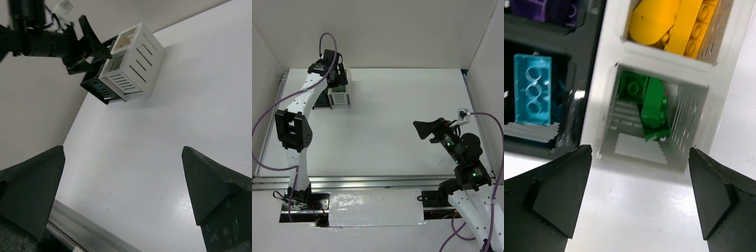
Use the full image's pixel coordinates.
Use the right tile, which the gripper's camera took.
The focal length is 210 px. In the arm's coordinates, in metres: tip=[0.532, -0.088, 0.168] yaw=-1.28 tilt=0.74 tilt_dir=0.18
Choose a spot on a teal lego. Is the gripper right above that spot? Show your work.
Teal lego: at (533, 89)
Where the gripper would land: (634, 127)
Offset right in the picture ~ -0.096 m
Offset up in the picture ~ 0.045 m
Picture right, in the arm's axes = (cos(yaw), sin(yaw)) = (cos(-1.28), sin(-1.28)) = (0.287, -0.958)
Picture up, in the arm's axes = (-sin(yaw), cos(yaw)) = (0.958, 0.287)
Move = offset right * picture right + offset up * picture up = -0.096 * (0.287, -0.958) + 0.045 * (0.958, 0.287) = (0.016, 0.105) m
New position = tip + move = (0.532, -0.088) + (0.016, 0.105) = (0.548, 0.017) m
Length of the move = sqrt(0.016**2 + 0.105**2) = 0.106 m
Lined up (within 0.02 m)? 0.106 >= 0.02, so no
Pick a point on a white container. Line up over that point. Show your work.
White container: at (668, 60)
Where the gripper would land: (634, 127)
Offset right in the picture ~ 0.023 m
Offset up in the picture ~ 0.066 m
Picture right, in the arm's axes = (cos(yaw), sin(yaw)) = (cos(-1.28), sin(-1.28)) = (0.287, -0.958)
Picture up, in the arm's axes = (-sin(yaw), cos(yaw)) = (0.958, 0.287)
Move = offset right * picture right + offset up * picture up = 0.023 * (0.287, -0.958) + 0.066 * (0.958, 0.287) = (0.070, -0.003) m
New position = tip + move = (0.532, -0.088) + (0.070, -0.003) = (0.602, -0.091) m
Length of the move = sqrt(0.070**2 + (-0.003)**2) = 0.070 m
Already lined up (within 0.02 m)? 0.070 >= 0.02, so no
